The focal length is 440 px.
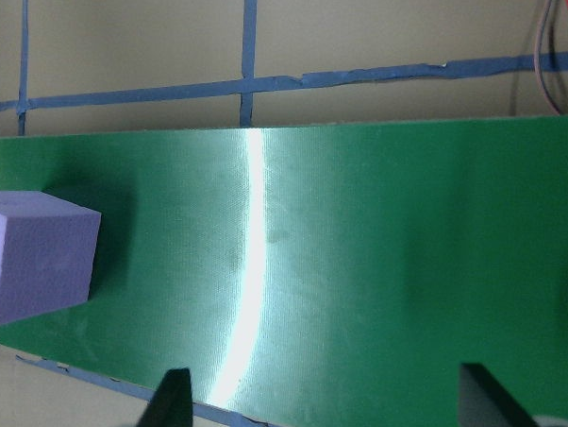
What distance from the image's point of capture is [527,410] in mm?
173

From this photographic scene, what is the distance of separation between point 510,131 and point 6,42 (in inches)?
17.83

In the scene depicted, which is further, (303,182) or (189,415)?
(303,182)

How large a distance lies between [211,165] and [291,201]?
0.05 meters

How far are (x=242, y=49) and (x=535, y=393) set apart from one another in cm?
26.4

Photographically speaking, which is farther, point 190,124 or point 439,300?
point 190,124

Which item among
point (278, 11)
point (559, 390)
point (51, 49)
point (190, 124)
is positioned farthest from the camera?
point (51, 49)

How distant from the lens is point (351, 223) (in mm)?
204

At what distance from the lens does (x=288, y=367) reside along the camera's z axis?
21.9 cm

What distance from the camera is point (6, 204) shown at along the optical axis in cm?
24.5

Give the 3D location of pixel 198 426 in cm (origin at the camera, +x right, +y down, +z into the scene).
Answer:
(-6.5, 16.2, 33.1)

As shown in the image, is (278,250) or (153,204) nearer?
(278,250)

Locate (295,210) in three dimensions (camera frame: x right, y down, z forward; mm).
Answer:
(6, -2, 217)

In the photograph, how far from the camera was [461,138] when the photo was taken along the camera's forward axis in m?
0.18

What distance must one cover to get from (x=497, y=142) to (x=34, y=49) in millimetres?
406

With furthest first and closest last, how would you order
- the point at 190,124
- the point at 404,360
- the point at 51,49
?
the point at 51,49 → the point at 190,124 → the point at 404,360

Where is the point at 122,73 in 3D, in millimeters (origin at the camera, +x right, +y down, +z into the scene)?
(-131, -114, 356)

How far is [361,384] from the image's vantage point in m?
0.20

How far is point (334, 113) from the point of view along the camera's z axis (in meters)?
0.28

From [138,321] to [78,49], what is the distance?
0.826 ft

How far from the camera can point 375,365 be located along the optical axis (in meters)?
0.20

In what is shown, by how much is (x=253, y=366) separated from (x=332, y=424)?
0.161ft

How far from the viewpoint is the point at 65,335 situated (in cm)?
28.8
